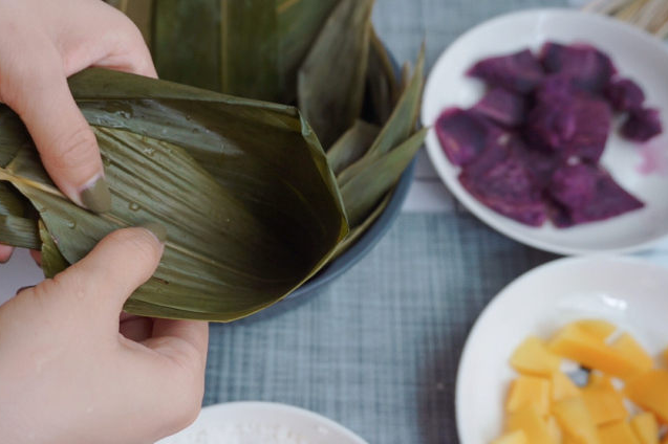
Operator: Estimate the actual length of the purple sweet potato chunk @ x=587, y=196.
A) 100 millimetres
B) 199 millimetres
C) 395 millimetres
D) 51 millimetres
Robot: D
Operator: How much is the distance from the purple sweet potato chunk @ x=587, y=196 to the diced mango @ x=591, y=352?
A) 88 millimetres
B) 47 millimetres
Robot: A
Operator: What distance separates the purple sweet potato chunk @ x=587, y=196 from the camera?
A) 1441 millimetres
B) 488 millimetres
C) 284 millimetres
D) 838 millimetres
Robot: B
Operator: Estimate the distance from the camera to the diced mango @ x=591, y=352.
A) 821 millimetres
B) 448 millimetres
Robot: B
